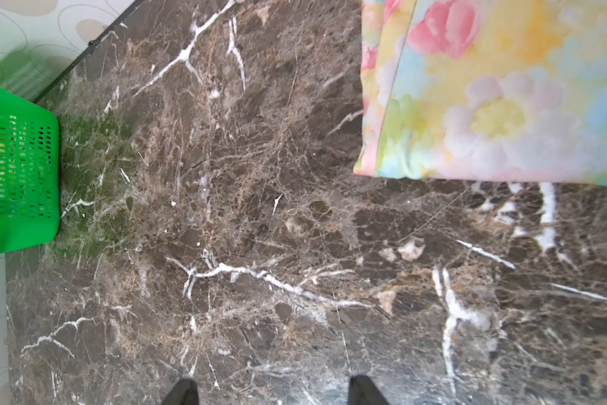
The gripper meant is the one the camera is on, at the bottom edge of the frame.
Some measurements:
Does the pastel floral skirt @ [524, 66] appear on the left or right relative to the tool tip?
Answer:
right
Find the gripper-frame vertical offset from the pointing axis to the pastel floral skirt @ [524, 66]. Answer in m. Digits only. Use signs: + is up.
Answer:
0.083
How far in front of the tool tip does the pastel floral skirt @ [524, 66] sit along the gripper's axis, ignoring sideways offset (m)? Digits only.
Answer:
0.104
